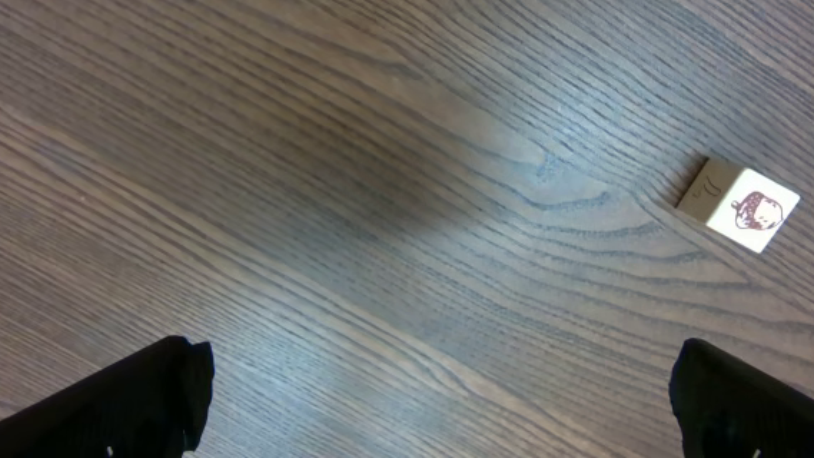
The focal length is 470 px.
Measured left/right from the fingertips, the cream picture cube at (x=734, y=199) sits 139 millimetres to the right.
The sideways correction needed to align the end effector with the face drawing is 151 millimetres to the right.
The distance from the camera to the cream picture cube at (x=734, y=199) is 206 millimetres.
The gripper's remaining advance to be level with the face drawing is 112 millimetres.
